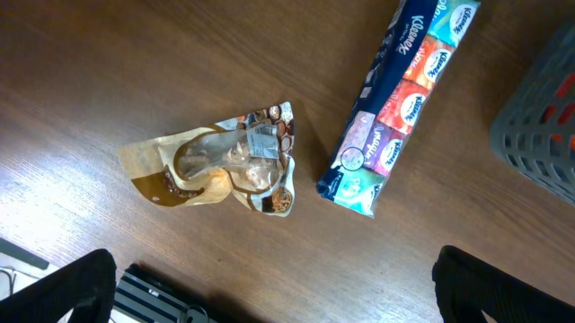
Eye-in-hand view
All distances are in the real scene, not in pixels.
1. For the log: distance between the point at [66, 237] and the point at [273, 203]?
31.7 cm
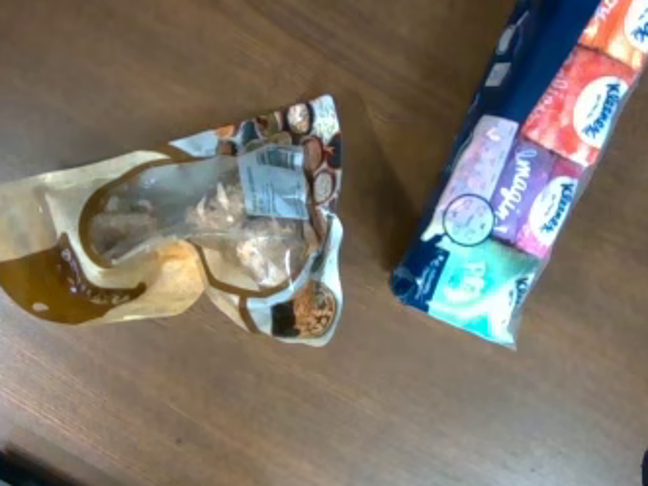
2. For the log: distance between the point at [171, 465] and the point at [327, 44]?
28.6 cm
